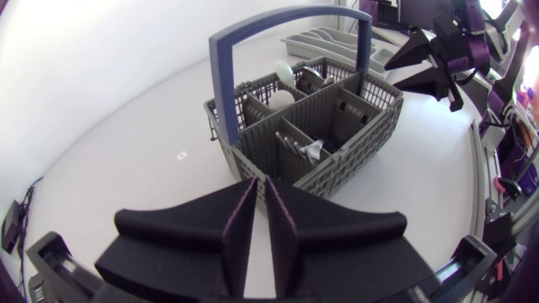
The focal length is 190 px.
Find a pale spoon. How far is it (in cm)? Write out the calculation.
Location: (286, 75)
Edges: (278, 60), (292, 87)
Size in pixels = √((292 - 278)² + (87 - 60)²) = 30 px
Physical size ≈ 4.2 cm
Distance = focal length · physical size / size in pixels = 190 · 4.2 / 30 = 26.6 cm
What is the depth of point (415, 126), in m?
0.31
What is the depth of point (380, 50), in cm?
53.8
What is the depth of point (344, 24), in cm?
82.7
